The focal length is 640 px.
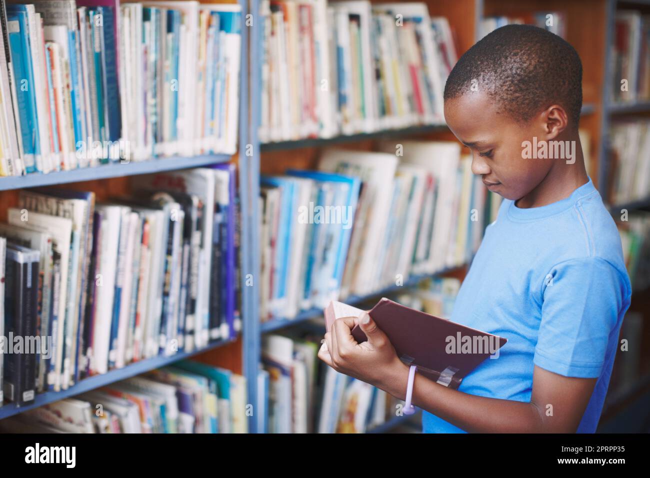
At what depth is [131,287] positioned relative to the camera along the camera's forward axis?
4.30 ft

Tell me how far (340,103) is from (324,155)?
314 mm

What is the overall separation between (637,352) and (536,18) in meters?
1.74

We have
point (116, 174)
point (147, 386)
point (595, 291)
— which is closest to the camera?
point (595, 291)

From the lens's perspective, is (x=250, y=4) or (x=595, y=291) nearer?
(x=595, y=291)

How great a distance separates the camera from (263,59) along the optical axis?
4.88 ft

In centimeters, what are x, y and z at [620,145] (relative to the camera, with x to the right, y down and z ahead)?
(125, -40, 272)

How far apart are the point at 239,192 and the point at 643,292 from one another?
2.51 meters

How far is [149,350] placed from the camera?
1.38 metres

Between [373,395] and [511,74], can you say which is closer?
[511,74]

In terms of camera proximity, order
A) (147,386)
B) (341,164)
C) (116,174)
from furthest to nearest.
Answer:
(341,164) → (147,386) → (116,174)

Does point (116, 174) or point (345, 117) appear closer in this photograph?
point (116, 174)

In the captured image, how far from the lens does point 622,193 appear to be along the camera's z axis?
9.14 ft

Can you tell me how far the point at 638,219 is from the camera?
2939 mm

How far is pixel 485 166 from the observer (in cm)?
99

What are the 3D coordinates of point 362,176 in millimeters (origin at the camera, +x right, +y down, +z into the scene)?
(106, -178, 1826)

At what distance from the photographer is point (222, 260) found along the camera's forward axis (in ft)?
4.85

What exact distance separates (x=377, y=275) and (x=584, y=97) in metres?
1.28

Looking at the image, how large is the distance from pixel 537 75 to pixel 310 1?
2.69ft

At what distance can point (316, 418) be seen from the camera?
1790mm

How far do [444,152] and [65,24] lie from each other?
1.16 m

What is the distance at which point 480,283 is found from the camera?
108 centimetres

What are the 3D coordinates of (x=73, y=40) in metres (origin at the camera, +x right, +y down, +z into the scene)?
(-0.45, -0.36, 1.17)
